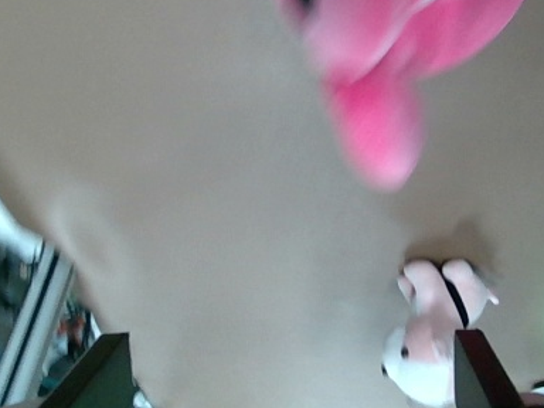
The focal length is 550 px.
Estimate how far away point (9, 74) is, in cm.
49.6
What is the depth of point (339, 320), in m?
0.98
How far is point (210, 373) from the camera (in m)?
1.32
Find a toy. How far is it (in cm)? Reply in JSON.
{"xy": [446, 293], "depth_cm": 72.2}
